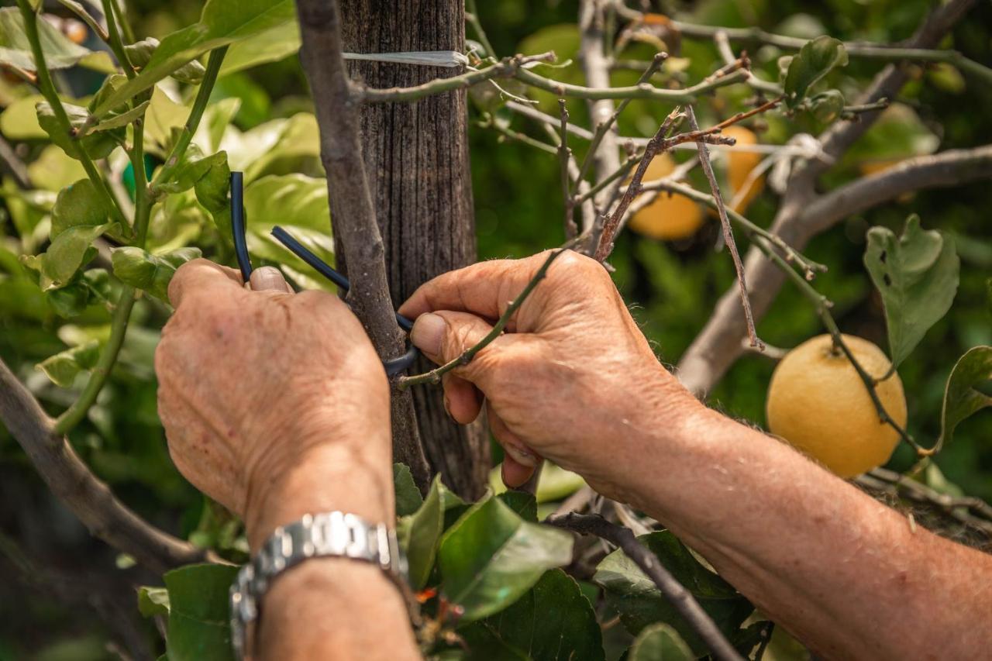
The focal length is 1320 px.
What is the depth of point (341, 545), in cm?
45.5
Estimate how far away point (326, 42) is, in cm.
47.1
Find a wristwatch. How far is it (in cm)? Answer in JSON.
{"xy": [305, 548], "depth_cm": 45.4}
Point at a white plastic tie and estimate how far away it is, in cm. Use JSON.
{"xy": [415, 57], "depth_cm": 56.0}
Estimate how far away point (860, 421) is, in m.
0.666
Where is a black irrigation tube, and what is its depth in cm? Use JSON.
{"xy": [304, 257], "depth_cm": 58.5}
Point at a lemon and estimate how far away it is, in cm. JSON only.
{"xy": [835, 405], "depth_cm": 66.6}
